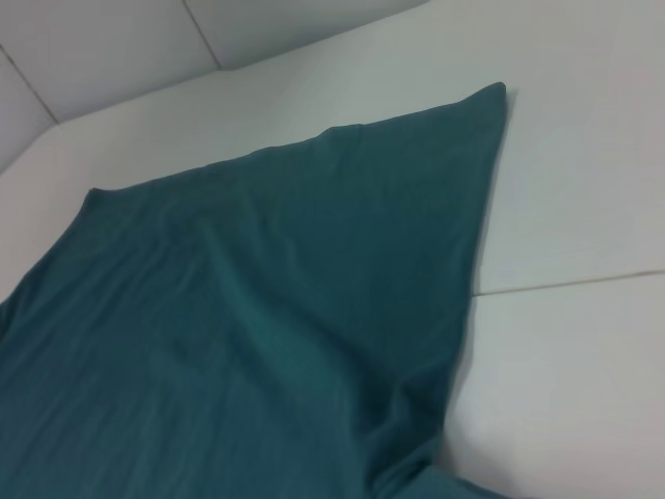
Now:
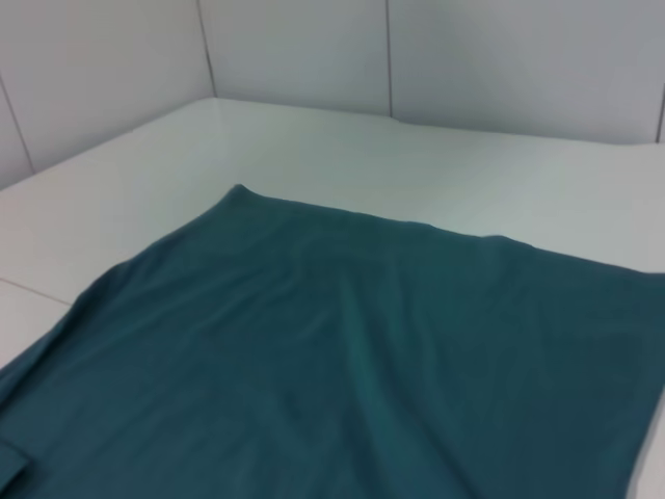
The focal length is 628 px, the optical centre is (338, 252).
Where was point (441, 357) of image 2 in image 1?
[302, 249]
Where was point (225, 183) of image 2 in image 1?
[81, 194]
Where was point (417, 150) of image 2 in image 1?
[249, 88]
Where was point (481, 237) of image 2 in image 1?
[317, 137]
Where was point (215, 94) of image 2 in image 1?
[56, 121]
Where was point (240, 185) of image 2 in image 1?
[94, 189]
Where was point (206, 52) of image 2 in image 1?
[26, 86]
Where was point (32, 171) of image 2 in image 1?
out of view
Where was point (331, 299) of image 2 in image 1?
[199, 247]
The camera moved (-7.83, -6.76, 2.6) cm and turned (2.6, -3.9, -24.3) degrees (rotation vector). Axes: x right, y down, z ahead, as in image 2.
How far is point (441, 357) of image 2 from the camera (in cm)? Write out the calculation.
Same point in image 1: (302, 249)
Lens distortion: small
Without the rotation = (302, 249) rotated by (-2.6, 3.9, 24.3) degrees = (342, 271)
Shift in x = 342 − 441 = -99 px
Pixels from centre = 342 − 338 = 4 px
Depth = (focal length × move right − pixels from centre × move ahead) / shift = (628 × (-7.83) − 4 × 2.6) / (-99) = (-4917.24 − 10.4) / (-99) = -4927.64 / (-99) = 49.8 cm
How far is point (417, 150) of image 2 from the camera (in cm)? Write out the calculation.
Same point in image 1: (249, 88)
Lens distortion: small
Without the rotation = (249, 88) rotated by (-2.6, 3.9, 24.3) degrees = (360, 105)
Shift in x = 360 − 417 = -57 px
Pixels from centre = 360 − 338 = 22 px
Depth = (focal length × move right − pixels from centre × move ahead) / shift = (628 × (-7.83) − 22 × 2.6) / (-57) = (-4917.24 − 57.2) / (-57) = -4974.44 / (-57) = 87.3 cm
